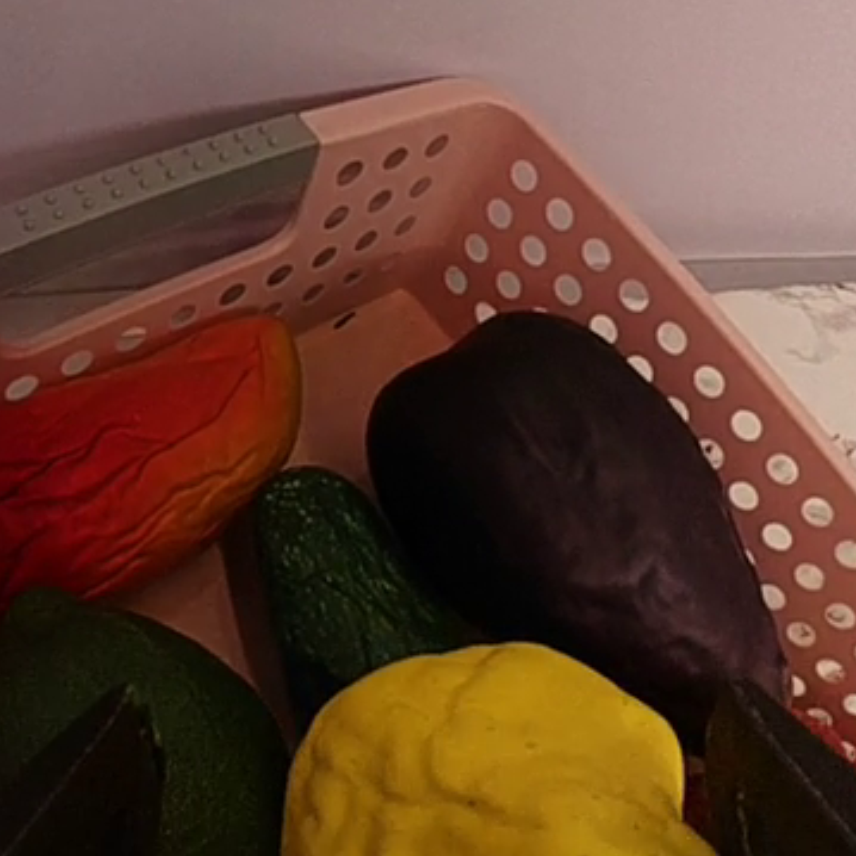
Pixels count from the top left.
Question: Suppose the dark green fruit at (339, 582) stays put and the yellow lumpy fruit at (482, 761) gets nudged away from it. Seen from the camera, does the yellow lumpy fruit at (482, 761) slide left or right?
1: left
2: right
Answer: 2

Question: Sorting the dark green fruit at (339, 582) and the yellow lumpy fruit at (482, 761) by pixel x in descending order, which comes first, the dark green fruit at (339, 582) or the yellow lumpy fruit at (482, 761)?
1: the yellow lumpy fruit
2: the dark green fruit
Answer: 1

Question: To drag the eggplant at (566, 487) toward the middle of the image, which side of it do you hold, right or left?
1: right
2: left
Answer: 2

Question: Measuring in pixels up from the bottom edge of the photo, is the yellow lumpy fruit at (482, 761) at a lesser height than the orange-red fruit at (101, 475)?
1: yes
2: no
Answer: 1

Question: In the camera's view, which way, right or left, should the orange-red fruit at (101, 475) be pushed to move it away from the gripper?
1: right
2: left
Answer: 2

